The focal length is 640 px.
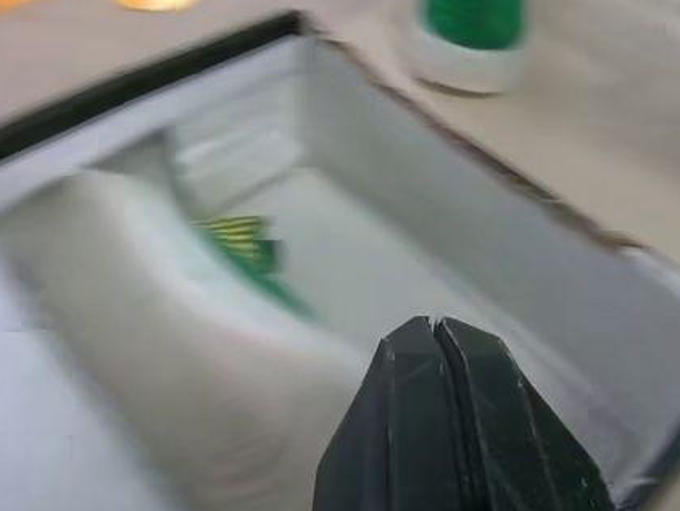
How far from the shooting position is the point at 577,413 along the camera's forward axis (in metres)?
0.17

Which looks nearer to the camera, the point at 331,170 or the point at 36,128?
the point at 36,128

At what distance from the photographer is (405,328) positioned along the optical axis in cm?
8.9

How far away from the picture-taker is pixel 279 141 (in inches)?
8.90

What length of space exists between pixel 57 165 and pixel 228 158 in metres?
0.06

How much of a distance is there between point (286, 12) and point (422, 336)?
14.6cm

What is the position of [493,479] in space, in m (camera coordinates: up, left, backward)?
(-0.022, -0.015, -0.060)

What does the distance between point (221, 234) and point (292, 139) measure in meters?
0.05

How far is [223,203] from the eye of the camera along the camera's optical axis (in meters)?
0.22

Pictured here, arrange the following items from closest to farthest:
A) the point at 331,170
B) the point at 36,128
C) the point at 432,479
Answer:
the point at 432,479 → the point at 36,128 → the point at 331,170

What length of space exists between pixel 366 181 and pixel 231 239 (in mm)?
50

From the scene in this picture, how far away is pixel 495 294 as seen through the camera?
0.614 ft

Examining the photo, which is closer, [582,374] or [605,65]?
[582,374]

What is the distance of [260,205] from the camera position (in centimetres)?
22.1

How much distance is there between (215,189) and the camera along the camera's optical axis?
216mm

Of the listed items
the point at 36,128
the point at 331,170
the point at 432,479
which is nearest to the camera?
the point at 432,479

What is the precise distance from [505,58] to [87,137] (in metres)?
0.18

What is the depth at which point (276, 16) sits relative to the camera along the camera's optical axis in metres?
0.20

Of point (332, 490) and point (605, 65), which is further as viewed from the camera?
point (605, 65)

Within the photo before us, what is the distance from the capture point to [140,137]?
0.18 metres

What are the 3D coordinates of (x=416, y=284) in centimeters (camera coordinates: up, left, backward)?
(-0.9, -2.4, -19.7)

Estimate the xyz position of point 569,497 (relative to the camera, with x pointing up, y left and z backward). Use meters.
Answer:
(-0.024, -0.023, -0.059)
